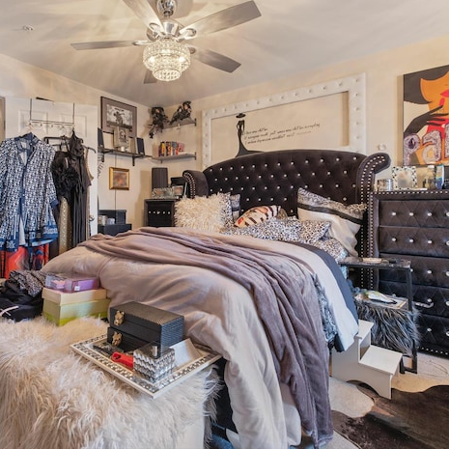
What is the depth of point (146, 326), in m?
1.150
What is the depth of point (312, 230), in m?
2.662
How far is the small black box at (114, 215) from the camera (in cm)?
407.4
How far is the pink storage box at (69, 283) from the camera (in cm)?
163.8
